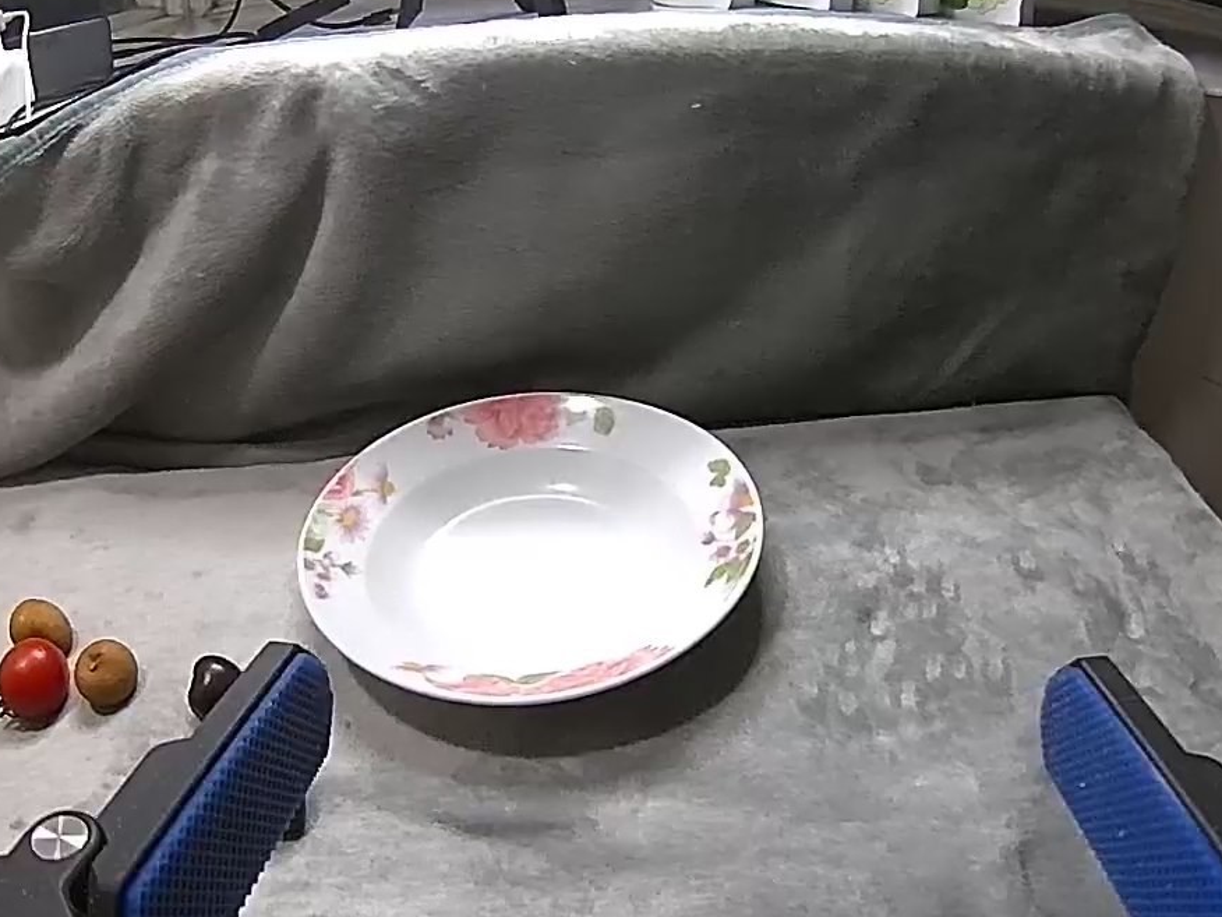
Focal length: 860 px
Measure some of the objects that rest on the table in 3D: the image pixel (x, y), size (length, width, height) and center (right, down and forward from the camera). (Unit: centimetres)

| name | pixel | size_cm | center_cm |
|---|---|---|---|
| white floral plate | [529, 549] | [17.6, 15.9, 2.6] | [-3.2, 3.5, 34.2] |

